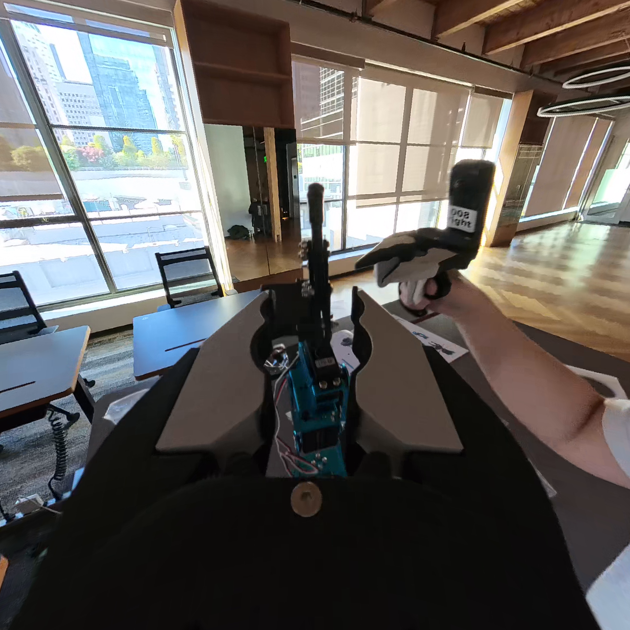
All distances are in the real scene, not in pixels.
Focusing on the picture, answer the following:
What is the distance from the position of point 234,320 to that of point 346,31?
4333 millimetres

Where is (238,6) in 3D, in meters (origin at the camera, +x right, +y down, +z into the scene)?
(-0.705, -2.835, 2.431)

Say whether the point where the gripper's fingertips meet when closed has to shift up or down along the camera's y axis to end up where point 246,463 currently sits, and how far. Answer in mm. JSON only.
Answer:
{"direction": "down", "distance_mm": 47}

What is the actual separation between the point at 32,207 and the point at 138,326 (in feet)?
6.47

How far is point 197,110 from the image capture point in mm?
2414

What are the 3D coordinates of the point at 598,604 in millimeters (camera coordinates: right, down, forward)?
(333, 340, 311)

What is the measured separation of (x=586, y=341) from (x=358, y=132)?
380.0cm

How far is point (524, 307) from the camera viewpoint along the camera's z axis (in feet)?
10.84

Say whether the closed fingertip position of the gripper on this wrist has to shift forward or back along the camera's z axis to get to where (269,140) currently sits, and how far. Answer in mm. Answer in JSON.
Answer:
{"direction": "forward", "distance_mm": 2599}

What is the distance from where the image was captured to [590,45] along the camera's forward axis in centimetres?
395.1

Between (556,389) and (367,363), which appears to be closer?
(367,363)

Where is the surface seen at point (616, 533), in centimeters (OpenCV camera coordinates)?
(42.7, 31.0, 37.5)

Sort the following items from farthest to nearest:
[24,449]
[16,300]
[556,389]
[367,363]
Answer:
[16,300] > [24,449] > [556,389] > [367,363]

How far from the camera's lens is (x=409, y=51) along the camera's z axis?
11.384 ft

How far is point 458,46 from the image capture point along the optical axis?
390.9 centimetres

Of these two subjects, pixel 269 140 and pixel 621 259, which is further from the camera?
pixel 621 259

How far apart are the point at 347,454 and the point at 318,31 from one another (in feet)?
13.46

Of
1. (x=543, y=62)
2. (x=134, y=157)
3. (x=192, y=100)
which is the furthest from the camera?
(x=543, y=62)

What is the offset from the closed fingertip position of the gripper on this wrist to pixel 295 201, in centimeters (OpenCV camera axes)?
(-23.0, -133.1, 297.6)

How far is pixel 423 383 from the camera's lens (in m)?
0.08

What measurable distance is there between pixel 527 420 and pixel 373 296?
11.265 feet

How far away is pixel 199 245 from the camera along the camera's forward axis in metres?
3.42

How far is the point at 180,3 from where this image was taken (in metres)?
2.06

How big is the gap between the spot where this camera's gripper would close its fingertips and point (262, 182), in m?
3.12

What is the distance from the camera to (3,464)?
1620 mm

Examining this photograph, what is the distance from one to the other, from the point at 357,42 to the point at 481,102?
3011mm

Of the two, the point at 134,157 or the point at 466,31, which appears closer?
the point at 134,157
